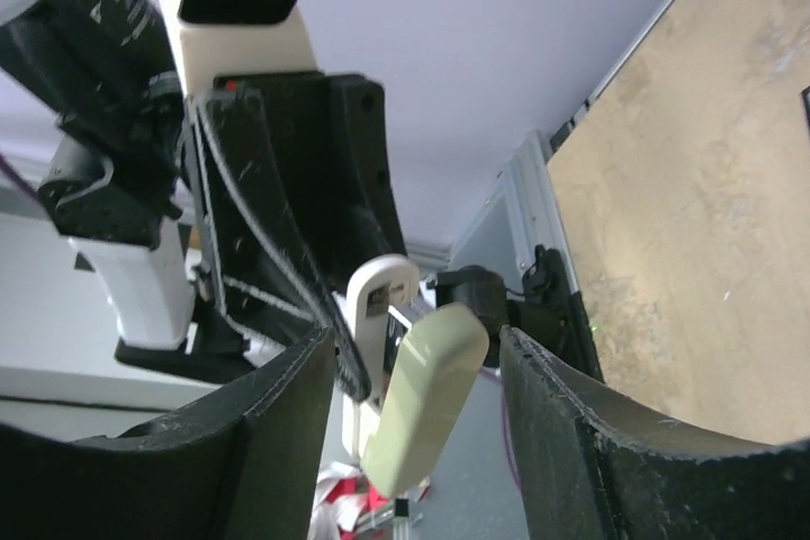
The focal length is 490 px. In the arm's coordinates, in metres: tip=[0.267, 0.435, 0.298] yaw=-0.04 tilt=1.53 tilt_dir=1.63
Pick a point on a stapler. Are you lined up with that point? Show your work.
Stapler: at (428, 383)
Where the gripper would land, going straight down: (437, 367)
Error right in the image ≈ -0.010 m
Error up in the image ≈ 0.000 m
Image right, in the arm's axes = (cos(yaw), sin(yaw)) = (cos(-0.04), sin(-0.04)) = (0.999, -0.040)
Image up, in the arm's axes = (-sin(yaw), cos(yaw)) = (0.040, 0.999)
Move = error right * image right + error up * image up = -0.010 * (0.999, -0.040) + 0.000 * (0.040, 0.999) = (-0.010, 0.000) m
Goal = tip + move = (0.267, 0.435) + (-0.010, 0.000) = (0.257, 0.435) m
Length of the move = sqrt((-0.010)^2 + 0.000^2) = 0.010 m
Lined up (within 0.02 m)? 0.010 < 0.02, so yes
